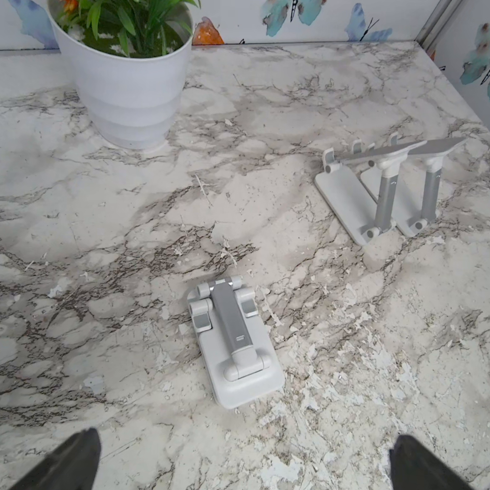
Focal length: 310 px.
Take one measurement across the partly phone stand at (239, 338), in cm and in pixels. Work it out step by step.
Physical size ≈ 6.6 cm
Edges: (201, 351), (266, 329)
Size in pixels = √((266 − 201)² + (351 − 329)²) = 69 px
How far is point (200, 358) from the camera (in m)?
0.291
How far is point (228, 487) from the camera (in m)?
0.257
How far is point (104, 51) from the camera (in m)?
0.280
